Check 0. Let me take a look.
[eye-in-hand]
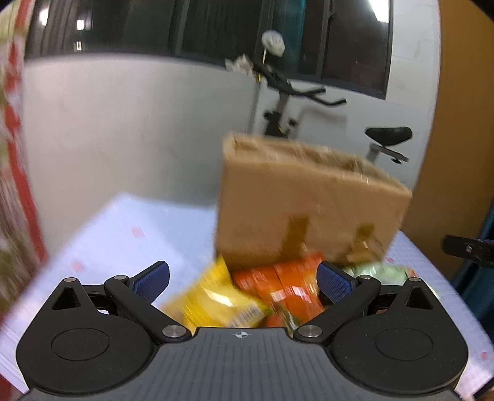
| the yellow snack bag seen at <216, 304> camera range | 229 millimeters. |
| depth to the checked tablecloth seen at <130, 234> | 459 millimeters. |
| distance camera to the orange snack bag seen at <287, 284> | 272 millimeters. |
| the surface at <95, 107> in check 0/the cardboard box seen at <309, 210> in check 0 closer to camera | The cardboard box seen at <309, 210> in check 0. |
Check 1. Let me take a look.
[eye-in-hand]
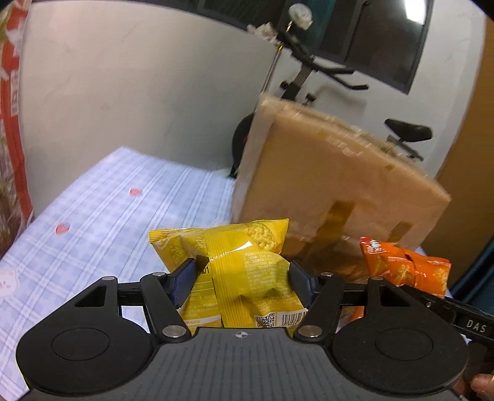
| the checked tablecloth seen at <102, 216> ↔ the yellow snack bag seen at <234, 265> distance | 301 millimeters. |
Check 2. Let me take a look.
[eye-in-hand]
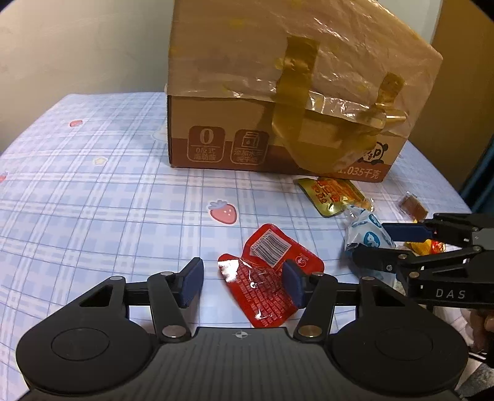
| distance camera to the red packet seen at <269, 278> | 164 millimeters. |
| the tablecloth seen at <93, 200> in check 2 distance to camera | 191 millimeters. |
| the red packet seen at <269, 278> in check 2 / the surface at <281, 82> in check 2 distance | 164 millimeters. |
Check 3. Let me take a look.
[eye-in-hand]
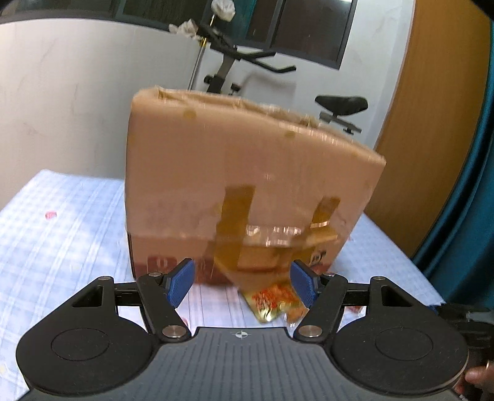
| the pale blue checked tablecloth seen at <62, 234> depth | 284 millimeters. |
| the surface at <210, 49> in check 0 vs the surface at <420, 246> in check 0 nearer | The surface at <420, 246> in check 0. |
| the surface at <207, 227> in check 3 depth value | 236 millimeters. |
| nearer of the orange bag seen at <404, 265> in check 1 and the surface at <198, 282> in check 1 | The surface at <198, 282> in check 1. |
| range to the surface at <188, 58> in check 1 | 951 millimeters. |
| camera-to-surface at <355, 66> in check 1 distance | 1157 millimeters. |
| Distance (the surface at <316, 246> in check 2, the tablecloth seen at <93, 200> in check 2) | 220 millimeters. |
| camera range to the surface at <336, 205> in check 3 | 264 millimeters. |
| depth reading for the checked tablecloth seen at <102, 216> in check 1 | 325 millimeters. |
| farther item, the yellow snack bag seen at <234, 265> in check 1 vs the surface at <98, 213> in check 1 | The surface at <98, 213> in check 1. |
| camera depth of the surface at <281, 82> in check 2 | 182 millimeters. |
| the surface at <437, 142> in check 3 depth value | 486 millimeters. |
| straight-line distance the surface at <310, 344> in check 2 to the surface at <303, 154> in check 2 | 193 millimeters. |
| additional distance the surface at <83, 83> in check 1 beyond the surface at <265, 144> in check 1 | 426 millimeters. |
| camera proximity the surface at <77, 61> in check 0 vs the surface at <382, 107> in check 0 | The surface at <77, 61> in check 0. |
